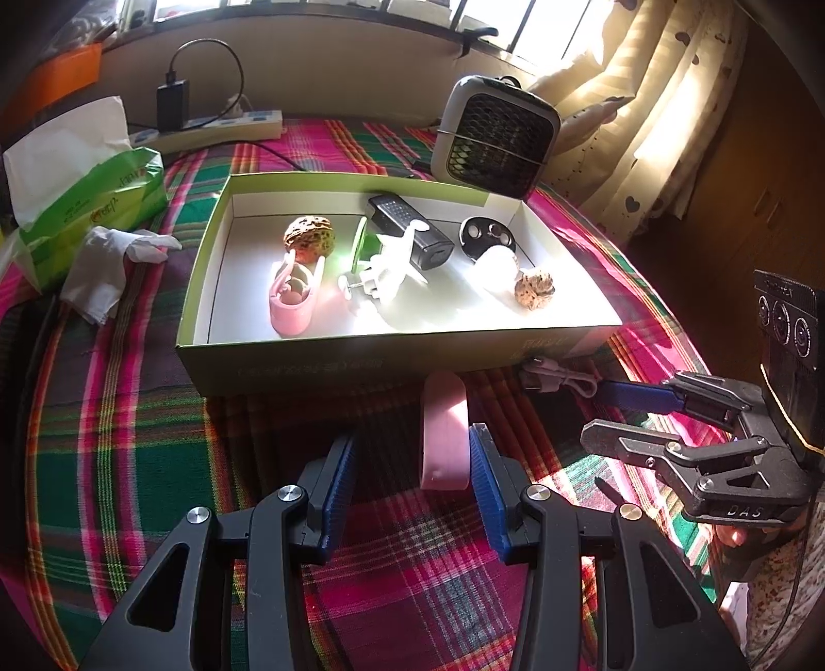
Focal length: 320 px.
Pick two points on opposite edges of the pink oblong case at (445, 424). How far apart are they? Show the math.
Real size ≈ 4.8 cm
Edges: (445, 371), (445, 491)
Size in pixels = 491 - 371 = 120 px
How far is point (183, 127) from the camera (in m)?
0.244
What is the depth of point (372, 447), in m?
0.128
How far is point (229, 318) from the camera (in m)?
0.140
